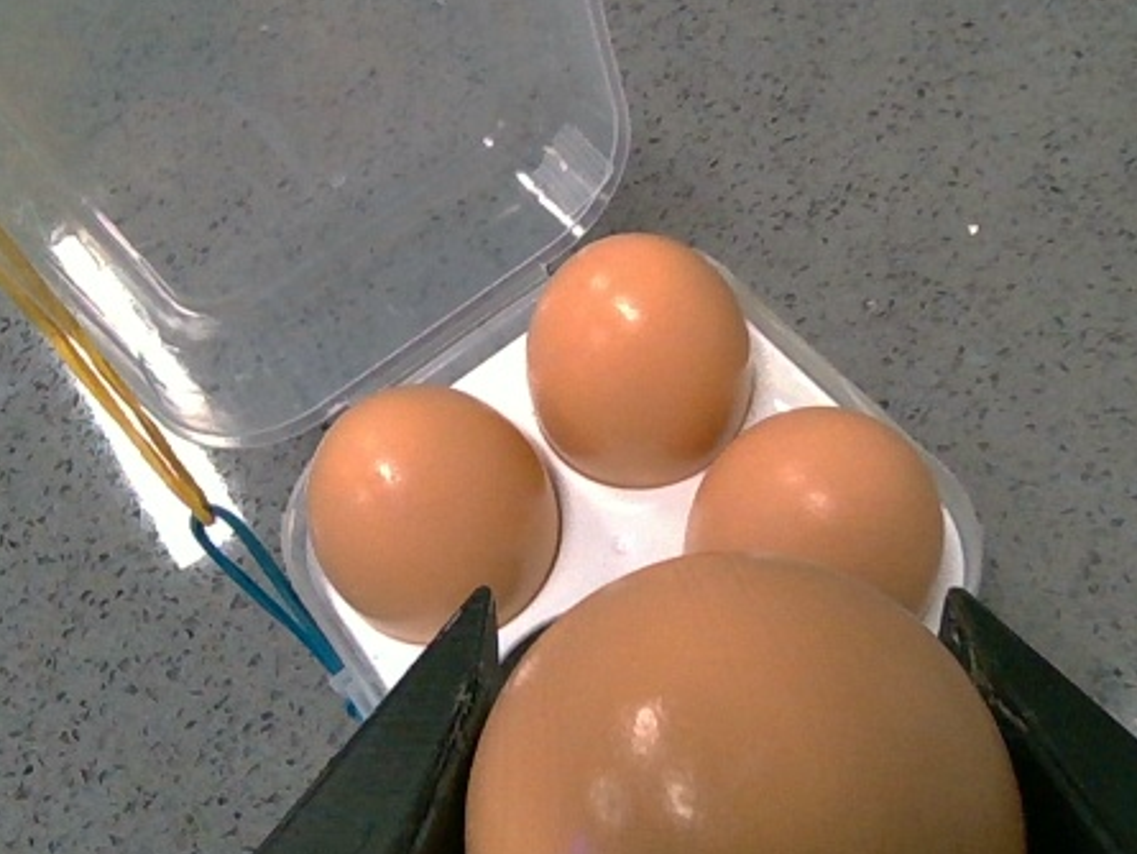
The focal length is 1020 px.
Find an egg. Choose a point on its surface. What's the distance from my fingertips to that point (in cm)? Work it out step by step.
Where the fingertips would meet: pixel (692, 620), depth: about 10.0 cm
Egg: pixel (744, 781), depth: about 6.5 cm
Ahead = object depth - fingertip depth = 6.5 - 10.0 = -3.5 cm
Right of the fingertips: about 0.1 cm
Down from the fingertips: about 0.2 cm
Distance = sqrt(ahead^2 + right^2 + down^2) = sqrt((-3.5)^2 + 0.1^2 + 0.2^2) = 3.5 cm
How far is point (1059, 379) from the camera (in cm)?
21.7
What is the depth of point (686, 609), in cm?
7.4
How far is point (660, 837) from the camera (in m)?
0.064
